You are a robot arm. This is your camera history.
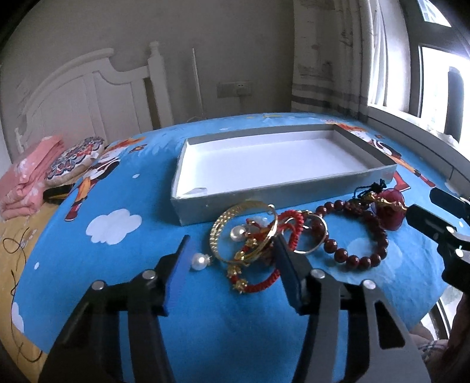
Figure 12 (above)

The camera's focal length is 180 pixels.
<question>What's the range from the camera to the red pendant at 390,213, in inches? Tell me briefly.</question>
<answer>Roughly 5.2 inches from the viewpoint.</answer>
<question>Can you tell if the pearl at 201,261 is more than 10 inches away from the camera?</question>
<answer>no</answer>
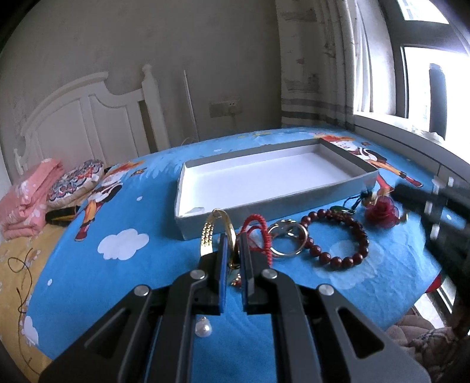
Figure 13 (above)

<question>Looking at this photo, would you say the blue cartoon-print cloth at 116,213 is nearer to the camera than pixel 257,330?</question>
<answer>no</answer>
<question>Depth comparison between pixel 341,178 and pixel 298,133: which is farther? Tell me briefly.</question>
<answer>Pixel 298,133, I'd say.</answer>
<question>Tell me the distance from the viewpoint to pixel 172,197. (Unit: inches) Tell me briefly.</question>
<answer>11.5 inches from the camera.</answer>
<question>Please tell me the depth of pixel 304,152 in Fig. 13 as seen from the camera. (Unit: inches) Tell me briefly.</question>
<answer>Roughly 14.3 inches from the viewpoint.</answer>
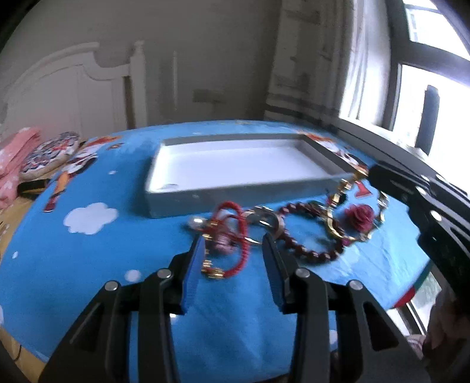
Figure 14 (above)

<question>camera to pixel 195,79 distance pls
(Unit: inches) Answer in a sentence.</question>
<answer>It's 32.9 inches away.</answer>
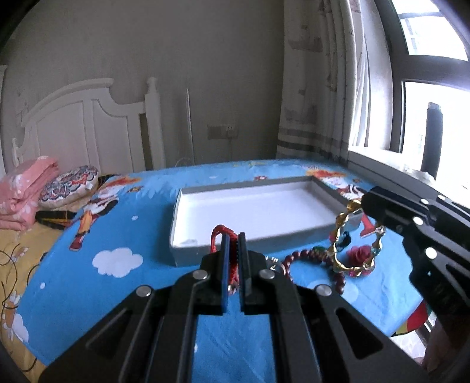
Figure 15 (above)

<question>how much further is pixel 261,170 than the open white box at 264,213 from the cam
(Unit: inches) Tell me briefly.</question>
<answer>by 8.3 inches</answer>
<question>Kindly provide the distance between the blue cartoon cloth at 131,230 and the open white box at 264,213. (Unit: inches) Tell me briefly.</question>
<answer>Estimated: 9.4 inches.</answer>
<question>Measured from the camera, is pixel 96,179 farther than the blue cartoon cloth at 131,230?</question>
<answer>yes</answer>
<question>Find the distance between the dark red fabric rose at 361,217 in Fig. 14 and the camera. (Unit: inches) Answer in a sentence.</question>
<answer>It's roughly 6.7 inches from the lens.</answer>
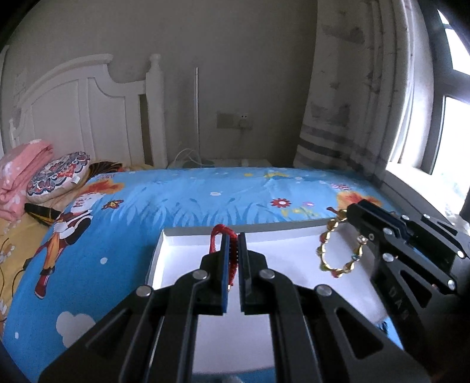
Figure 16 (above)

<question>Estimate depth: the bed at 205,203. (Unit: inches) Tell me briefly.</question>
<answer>Around 13.2 inches.</answer>
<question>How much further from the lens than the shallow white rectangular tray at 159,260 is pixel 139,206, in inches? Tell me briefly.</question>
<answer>Approximately 4.6 inches.</answer>
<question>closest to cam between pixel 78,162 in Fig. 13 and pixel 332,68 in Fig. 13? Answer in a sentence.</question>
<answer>Pixel 332,68 in Fig. 13 is nearer.</answer>
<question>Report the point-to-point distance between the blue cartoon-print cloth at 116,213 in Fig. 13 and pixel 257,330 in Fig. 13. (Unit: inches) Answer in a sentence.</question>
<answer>I'd say 11.5 inches.</answer>
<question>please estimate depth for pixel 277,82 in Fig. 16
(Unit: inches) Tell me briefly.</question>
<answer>Roughly 30.0 inches from the viewpoint.</answer>
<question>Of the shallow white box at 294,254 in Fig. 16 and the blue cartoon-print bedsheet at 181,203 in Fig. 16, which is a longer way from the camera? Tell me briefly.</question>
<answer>The blue cartoon-print bedsheet.</answer>
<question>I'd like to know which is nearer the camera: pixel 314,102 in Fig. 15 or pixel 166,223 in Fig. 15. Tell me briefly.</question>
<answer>Pixel 166,223 in Fig. 15, it seems.</answer>
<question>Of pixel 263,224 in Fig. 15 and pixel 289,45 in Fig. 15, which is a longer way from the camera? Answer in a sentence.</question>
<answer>Pixel 289,45 in Fig. 15 is the more distant one.</answer>
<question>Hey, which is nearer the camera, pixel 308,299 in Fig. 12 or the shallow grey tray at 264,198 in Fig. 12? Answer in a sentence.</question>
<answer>It's pixel 308,299 in Fig. 12.</answer>
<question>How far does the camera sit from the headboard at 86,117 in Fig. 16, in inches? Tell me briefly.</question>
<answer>Looks like 27.0 inches.</answer>
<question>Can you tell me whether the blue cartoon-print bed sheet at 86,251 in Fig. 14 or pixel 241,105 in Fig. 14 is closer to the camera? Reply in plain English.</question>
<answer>Should be the blue cartoon-print bed sheet at 86,251 in Fig. 14.</answer>
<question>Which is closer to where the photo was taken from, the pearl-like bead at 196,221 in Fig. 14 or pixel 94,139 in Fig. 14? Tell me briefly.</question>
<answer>Going with the pearl-like bead at 196,221 in Fig. 14.</answer>
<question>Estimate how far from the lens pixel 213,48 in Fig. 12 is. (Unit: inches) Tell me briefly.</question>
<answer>About 28.9 inches from the camera.</answer>
